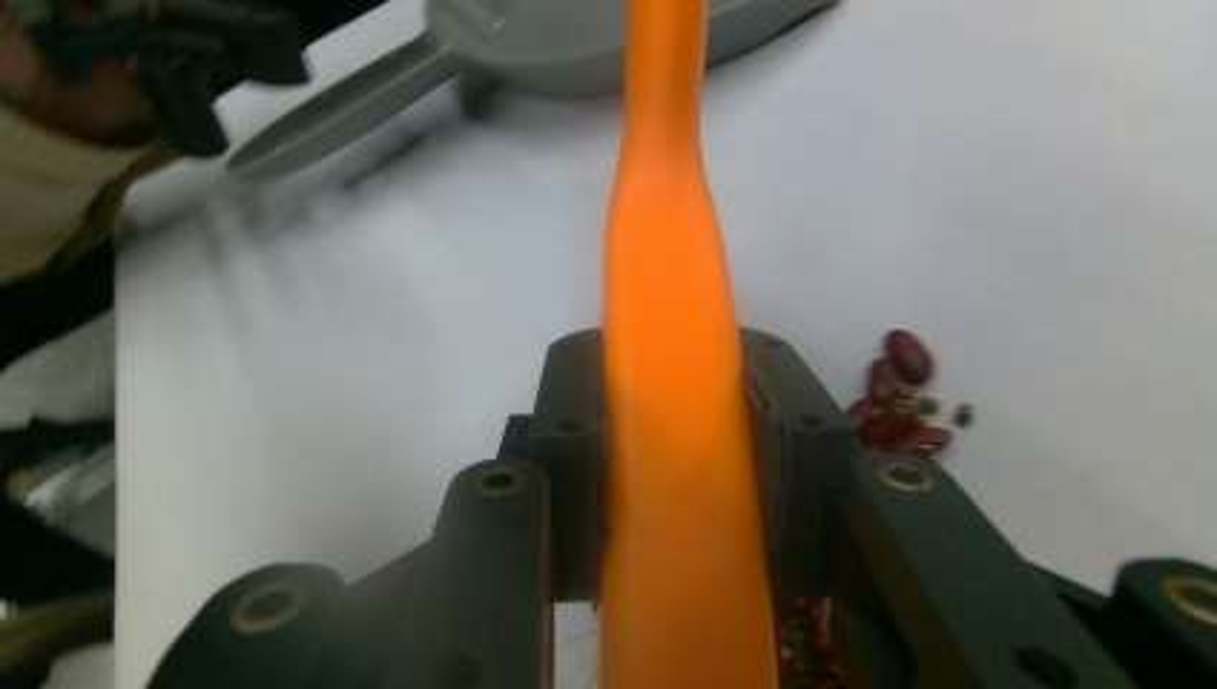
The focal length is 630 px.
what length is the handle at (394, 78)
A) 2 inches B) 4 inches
B
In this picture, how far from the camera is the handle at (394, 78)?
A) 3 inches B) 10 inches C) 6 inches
B
